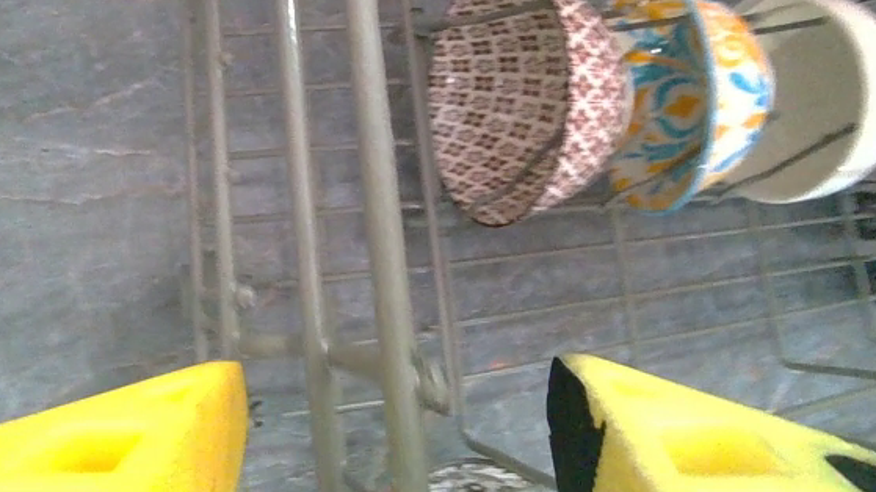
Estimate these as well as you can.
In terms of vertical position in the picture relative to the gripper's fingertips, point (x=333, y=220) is further up.
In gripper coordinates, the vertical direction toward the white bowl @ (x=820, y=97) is down.
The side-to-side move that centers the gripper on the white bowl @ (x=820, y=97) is 0.217 m to the right.
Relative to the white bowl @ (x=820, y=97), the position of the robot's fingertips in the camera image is lower.
